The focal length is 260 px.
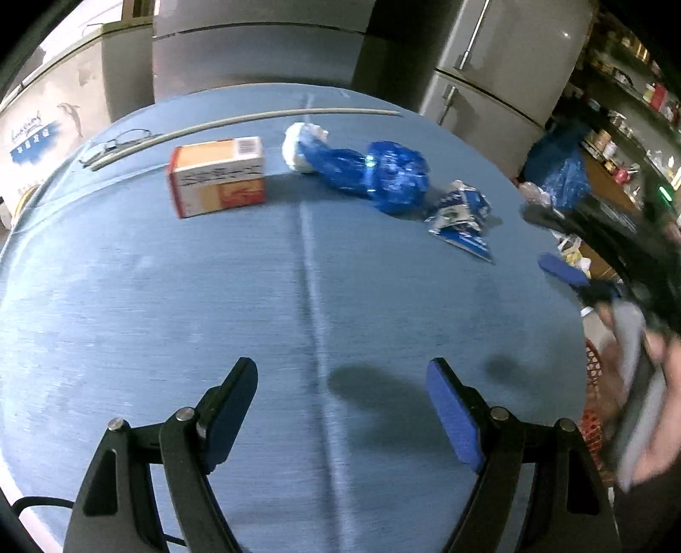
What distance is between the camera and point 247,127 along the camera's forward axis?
30.7cm

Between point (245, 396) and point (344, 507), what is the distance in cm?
9.2

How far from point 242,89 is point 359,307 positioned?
559mm

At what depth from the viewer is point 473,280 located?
0.736ft

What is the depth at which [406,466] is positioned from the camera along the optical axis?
13.0 cm

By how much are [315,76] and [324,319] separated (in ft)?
2.270

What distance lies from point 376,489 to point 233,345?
0.410ft

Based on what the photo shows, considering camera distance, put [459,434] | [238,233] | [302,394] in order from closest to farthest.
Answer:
1. [459,434]
2. [302,394]
3. [238,233]

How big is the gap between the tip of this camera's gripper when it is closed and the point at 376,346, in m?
0.047

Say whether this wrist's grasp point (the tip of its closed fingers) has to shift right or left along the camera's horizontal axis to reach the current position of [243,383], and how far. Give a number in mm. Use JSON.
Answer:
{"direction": "left", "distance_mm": 38}

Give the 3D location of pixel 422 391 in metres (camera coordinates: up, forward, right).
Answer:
(-0.067, 0.159, 0.055)

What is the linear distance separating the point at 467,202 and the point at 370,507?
0.278 m

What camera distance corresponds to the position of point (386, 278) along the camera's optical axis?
0.667 ft

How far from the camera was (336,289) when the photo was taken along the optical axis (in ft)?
0.621

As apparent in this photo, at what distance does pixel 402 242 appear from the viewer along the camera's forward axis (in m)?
0.229

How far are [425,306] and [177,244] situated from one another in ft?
0.679

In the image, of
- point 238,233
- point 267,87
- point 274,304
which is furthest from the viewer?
point 267,87

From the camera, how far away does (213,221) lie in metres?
0.202

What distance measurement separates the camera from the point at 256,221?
0.210m

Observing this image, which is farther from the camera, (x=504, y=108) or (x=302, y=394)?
(x=504, y=108)

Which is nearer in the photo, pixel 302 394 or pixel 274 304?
pixel 302 394

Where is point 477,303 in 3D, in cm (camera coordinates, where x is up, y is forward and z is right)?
(-1.1, 21.0, 12.3)

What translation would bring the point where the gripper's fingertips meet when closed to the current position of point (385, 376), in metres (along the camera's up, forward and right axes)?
(-0.020, 0.030, 0.030)

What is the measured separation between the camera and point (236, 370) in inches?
3.81

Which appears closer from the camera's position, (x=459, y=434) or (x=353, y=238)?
(x=459, y=434)

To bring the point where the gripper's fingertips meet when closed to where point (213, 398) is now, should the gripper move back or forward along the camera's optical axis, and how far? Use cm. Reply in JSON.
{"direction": "back", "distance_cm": 5.3}

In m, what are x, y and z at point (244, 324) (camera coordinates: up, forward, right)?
(-0.021, 0.161, -0.061)
